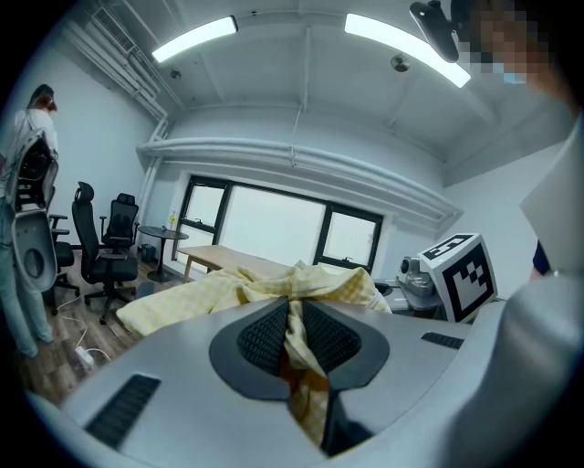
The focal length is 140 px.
what depth is pixel [416, 227] at
In metres, please. A rough figure will do. Digits only.
1.9
How far away does pixel [373, 225] sit from the point where this was shot (metres)? A rough figure will do. Digits only.
2.2
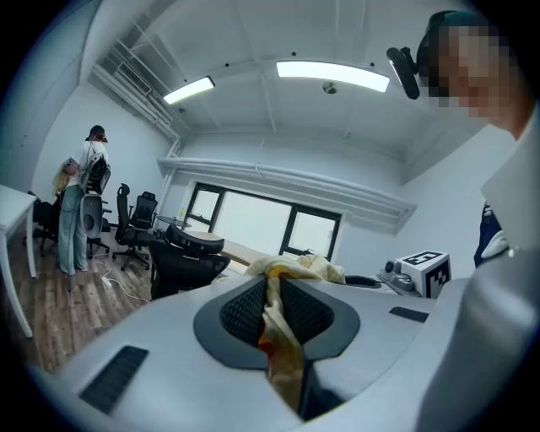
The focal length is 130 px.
what depth is pixel [307, 97] at
In metres, please. A rough figure will do. Digits only.
1.7
How far away does pixel [274, 180] sit from the point where this was shot (metres)? A rough figure will do. Digits only.
2.5
